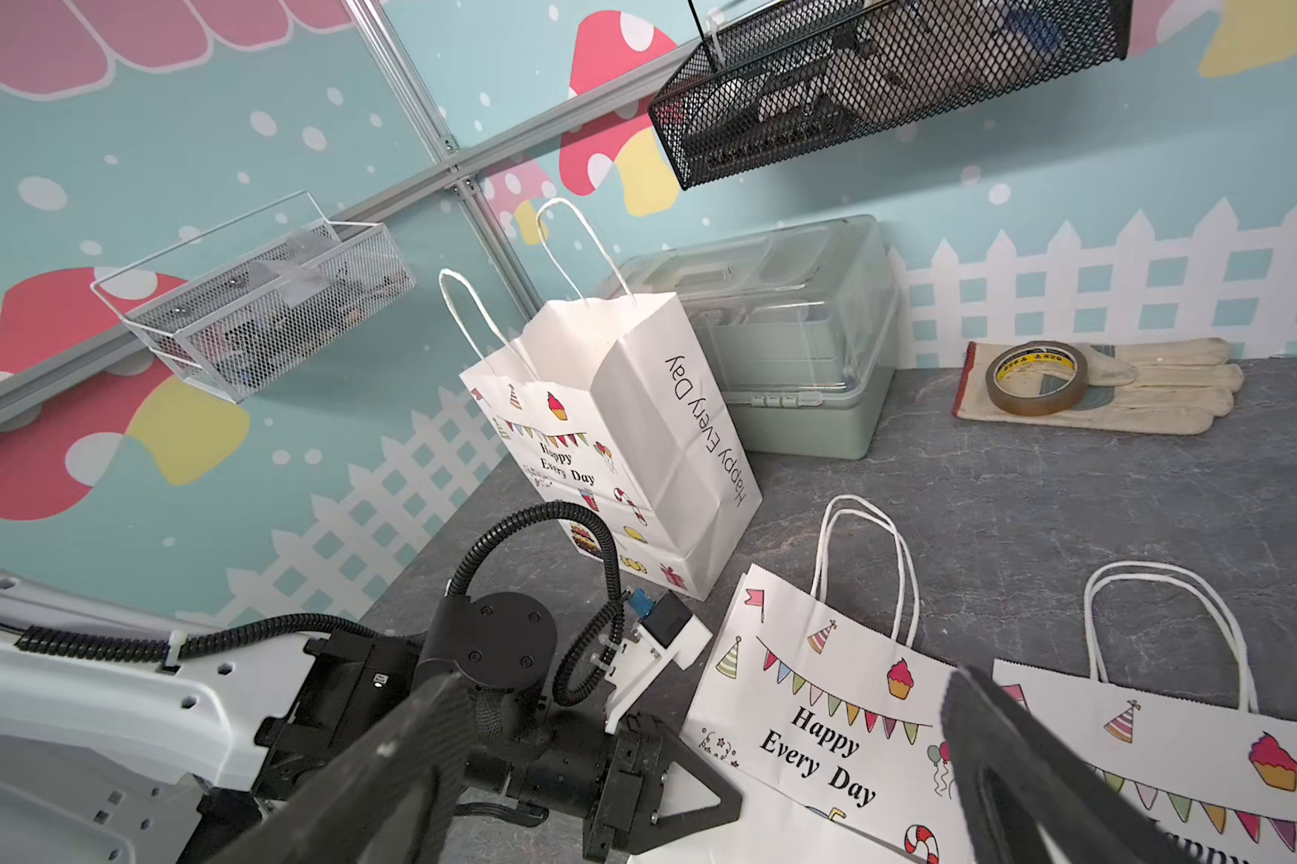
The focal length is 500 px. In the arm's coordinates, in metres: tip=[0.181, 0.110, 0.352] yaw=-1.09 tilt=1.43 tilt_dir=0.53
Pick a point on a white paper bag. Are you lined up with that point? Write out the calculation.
White paper bag: at (815, 708)
Where the gripper would land if lowered straight down: below the picture
Offset right in the picture ≈ -0.017 m
Offset up in the picture ≈ 0.161 m
Picture right, in the arm's axes = (cos(yaw), sin(yaw)) = (cos(-1.09), sin(-1.09)) = (0.462, -0.887)
Picture up, in the arm's axes = (-sin(yaw), cos(yaw)) = (0.887, 0.462)
Move = offset right * picture right + offset up * picture up = -0.017 * (0.462, -0.887) + 0.161 * (0.887, 0.462) = (0.135, 0.089) m
New position = tip + move = (0.181, 0.110) + (0.135, 0.089) = (0.316, 0.199) m
Distance to move = sqrt(0.135^2 + 0.089^2) = 0.162 m
Lined up (within 0.02 m)? 0.162 >= 0.02, so no
